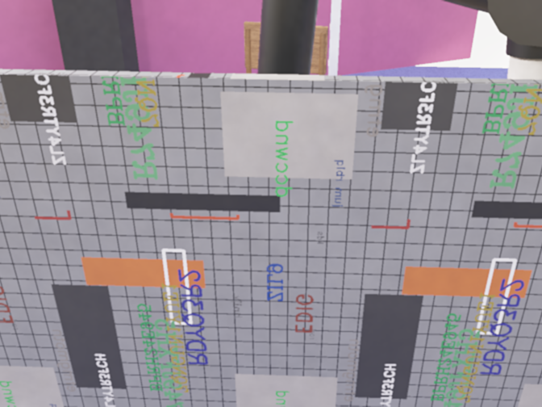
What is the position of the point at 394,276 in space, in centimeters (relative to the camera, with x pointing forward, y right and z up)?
(61.1, 14.6, -8.6)

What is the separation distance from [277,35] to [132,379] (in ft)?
1.714

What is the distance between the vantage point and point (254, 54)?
2.624 m

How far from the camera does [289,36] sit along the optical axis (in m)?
0.758

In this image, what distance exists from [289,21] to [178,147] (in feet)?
1.004

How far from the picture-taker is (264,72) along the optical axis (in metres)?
0.800

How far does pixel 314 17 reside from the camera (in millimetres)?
765

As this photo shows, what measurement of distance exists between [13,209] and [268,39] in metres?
0.416

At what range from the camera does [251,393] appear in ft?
2.349

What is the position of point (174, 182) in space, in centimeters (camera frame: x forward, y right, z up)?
(57.3, -10.5, 2.2)

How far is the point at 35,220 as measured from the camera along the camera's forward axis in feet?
1.992

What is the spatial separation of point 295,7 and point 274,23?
0.038 meters

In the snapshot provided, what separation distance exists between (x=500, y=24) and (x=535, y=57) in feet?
0.182

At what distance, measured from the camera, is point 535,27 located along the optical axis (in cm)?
54.7

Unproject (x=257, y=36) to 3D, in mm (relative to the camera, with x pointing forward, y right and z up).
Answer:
(2578, -65, 820)

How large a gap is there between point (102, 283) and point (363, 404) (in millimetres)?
383

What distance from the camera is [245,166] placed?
559 mm

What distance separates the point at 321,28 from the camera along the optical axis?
2.461 metres
